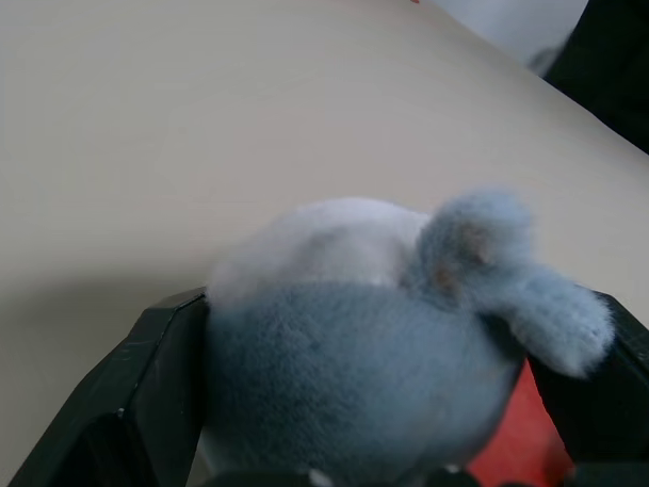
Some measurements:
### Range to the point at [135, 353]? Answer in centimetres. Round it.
7 centimetres

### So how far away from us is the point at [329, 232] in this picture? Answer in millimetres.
85 millimetres

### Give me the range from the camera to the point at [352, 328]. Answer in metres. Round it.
0.07 metres

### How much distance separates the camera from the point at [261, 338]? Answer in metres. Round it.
0.07 metres

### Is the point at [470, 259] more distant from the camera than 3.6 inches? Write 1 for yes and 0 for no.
0

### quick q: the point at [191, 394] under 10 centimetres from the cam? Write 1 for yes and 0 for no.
1

